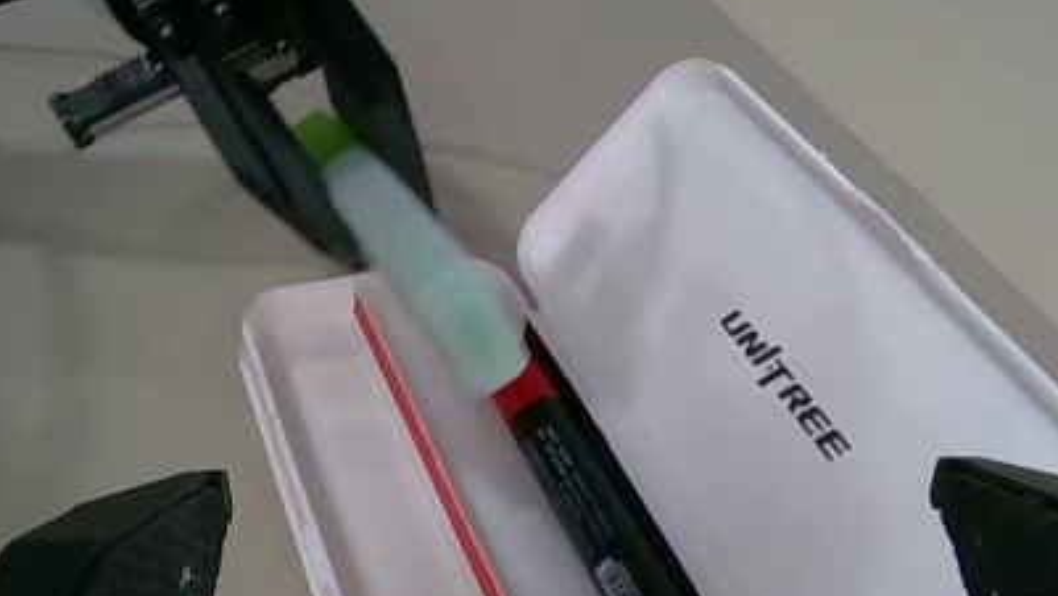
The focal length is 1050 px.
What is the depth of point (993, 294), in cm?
36.9
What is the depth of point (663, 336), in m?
0.29
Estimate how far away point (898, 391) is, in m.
0.24
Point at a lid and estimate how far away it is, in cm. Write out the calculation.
Pixel: (777, 365)
Endpoints: (675, 546), (944, 278)
Size in the image = √((944 - 675)² + (546 - 278)²) = 380 px
True size ≈ 9.2 cm
Distance from the camera = focal length · true size / size in the image = 1050 · 9.2 / 380 = 25.4 cm
